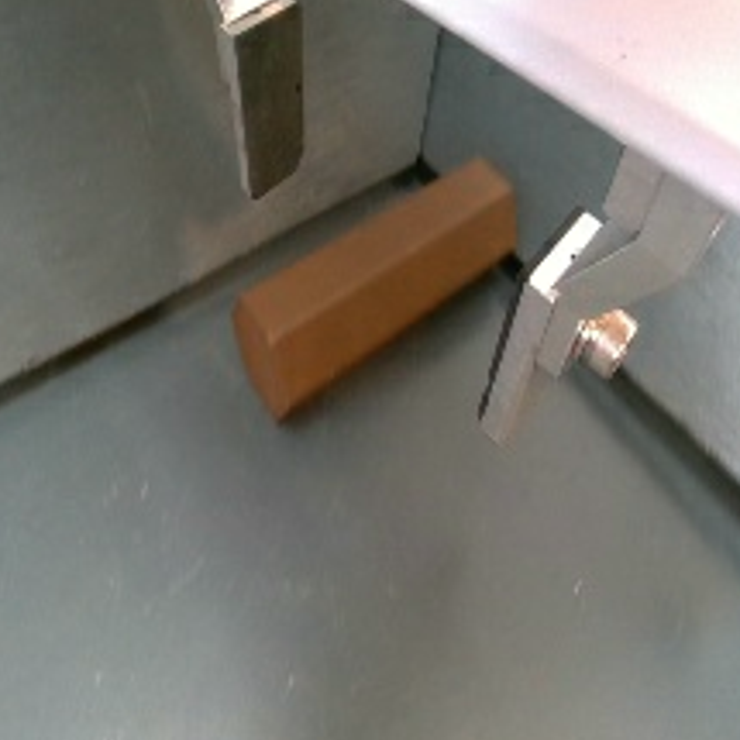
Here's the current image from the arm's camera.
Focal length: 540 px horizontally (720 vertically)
far object pixel <610, 163> vs pixel <339, 497> - Pixel <610, 163>.
depth at pixel <139, 497> - 15.0 cm.
nearer of pixel <552, 579> and pixel <339, 703> - Pixel <339, 703>.
closer: pixel <404, 731> or pixel <624, 552> - Pixel <404, 731>.
estimated 3D distance, pixel <404, 731> to pixel <339, 703> - 1.7 cm.
